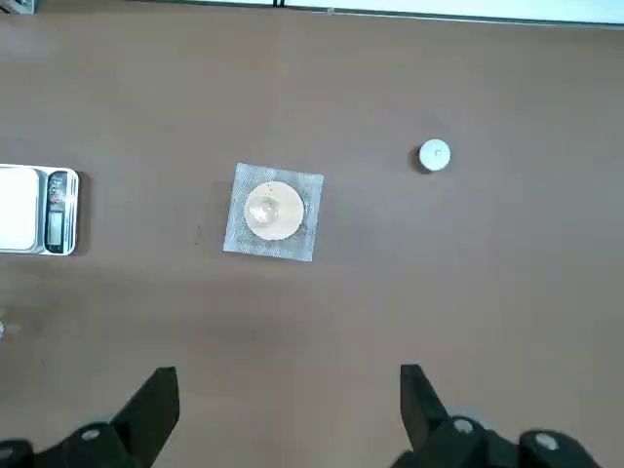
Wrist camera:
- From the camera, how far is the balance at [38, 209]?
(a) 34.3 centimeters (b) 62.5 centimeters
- b
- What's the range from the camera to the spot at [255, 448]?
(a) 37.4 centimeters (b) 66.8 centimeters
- b
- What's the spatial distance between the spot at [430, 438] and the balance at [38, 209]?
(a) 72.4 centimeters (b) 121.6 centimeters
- a
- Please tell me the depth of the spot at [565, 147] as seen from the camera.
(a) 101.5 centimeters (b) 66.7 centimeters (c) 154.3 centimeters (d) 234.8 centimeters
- b
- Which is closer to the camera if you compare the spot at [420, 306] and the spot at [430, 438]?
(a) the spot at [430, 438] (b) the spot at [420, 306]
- a
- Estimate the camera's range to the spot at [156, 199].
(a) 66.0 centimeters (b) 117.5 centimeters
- a
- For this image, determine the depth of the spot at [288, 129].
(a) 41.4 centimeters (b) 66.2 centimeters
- b
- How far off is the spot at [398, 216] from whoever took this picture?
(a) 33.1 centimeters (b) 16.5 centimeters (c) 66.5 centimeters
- c
